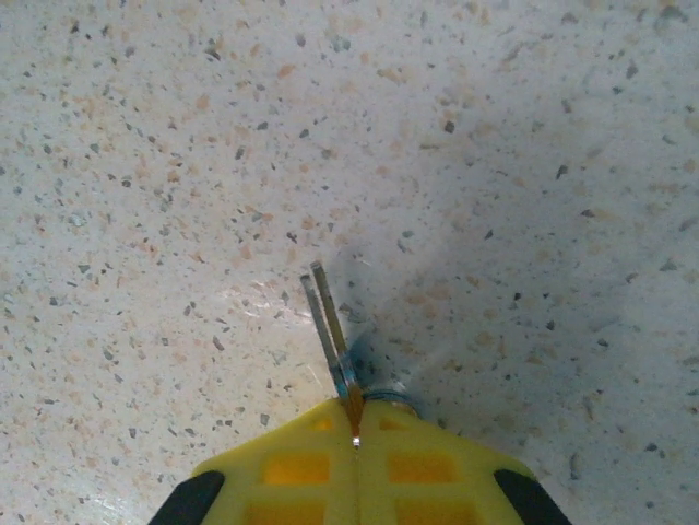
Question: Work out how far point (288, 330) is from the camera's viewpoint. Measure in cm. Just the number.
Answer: 10.2

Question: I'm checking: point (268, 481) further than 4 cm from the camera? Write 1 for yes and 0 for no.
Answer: 1

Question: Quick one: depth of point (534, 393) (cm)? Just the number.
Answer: 8.7

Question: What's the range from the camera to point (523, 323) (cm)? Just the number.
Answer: 8.5

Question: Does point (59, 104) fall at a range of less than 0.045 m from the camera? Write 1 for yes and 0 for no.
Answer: 0

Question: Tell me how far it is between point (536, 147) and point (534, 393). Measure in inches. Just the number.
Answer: 1.9

